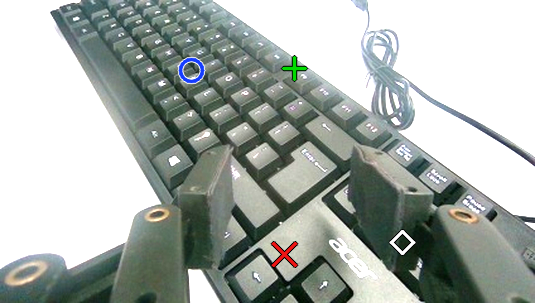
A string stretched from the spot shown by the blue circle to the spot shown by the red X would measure 136 millimeters.
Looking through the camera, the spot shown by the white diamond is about 73 millimeters away.
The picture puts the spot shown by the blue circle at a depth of 189 millimeters.
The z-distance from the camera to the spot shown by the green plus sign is 192 millimeters.
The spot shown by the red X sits 119 millimeters from the camera.
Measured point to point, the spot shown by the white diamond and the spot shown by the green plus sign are 145 millimeters apart.
